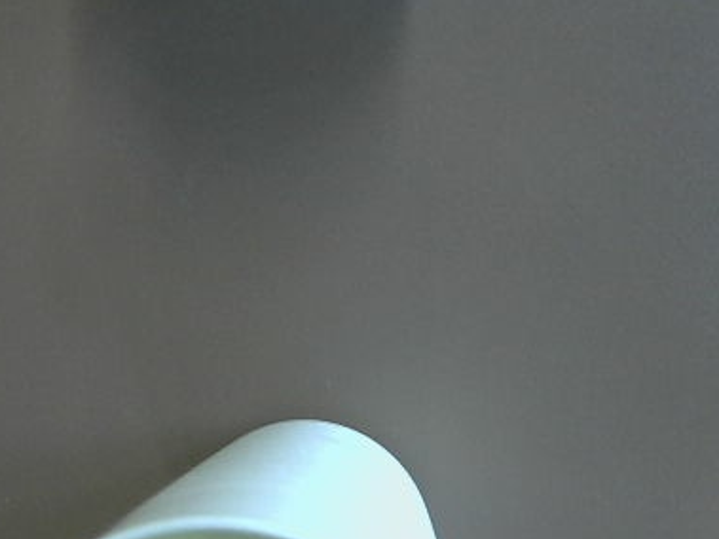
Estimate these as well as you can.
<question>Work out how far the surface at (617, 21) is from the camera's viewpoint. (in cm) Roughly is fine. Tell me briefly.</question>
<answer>Looking through the camera, the surface at (617, 21) is about 19 cm away.</answer>
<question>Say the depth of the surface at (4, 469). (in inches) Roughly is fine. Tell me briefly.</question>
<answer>The surface at (4, 469) has a depth from the camera of 9 in.</answer>
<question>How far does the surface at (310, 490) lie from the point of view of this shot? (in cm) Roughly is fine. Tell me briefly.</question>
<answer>Measured from the camera, the surface at (310, 490) is 16 cm away.</answer>
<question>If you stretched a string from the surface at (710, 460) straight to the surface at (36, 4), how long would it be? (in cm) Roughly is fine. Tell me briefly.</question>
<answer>Measured point to point, the surface at (710, 460) and the surface at (36, 4) are 19 cm apart.</answer>
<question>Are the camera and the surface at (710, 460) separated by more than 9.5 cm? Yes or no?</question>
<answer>Yes</answer>
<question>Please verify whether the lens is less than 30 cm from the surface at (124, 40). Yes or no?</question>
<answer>Yes</answer>
